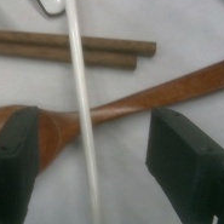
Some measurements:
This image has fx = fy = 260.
> Compute the depth of point (36, 123) in camera coordinates. [mm] A rough figure will do.
92 millimetres
> Depth reading at point (214, 177) (mm)? A rough figure will do.
74 millimetres
> The wooden spoon at (56, 128) is how far from the camera (mm)? A rough figure will do.
128 millimetres
